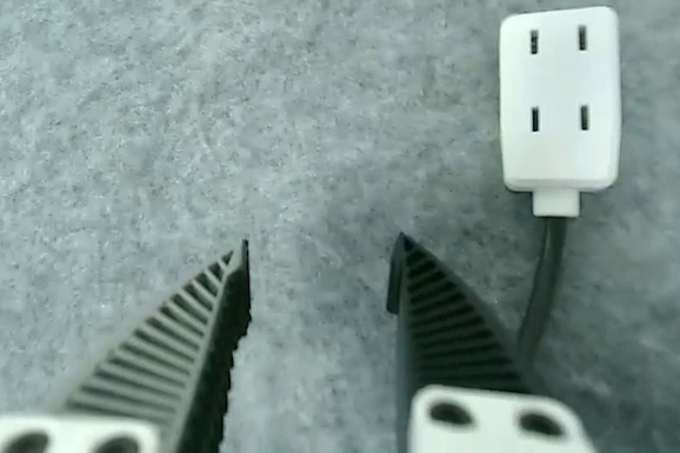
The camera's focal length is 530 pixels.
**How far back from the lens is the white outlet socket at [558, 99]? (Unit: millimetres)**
143 millimetres, roughly.

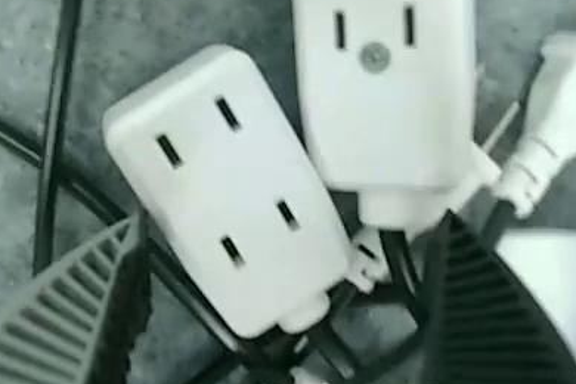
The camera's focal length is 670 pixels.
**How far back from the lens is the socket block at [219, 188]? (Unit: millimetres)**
118 millimetres, roughly.

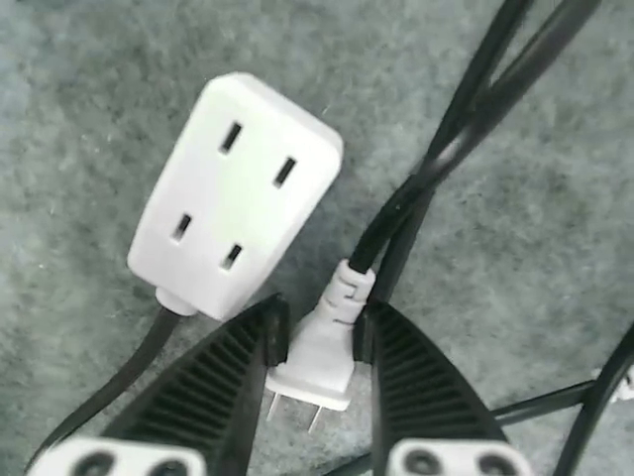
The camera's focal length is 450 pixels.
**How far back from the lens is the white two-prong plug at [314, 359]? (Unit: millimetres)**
113 millimetres, roughly.

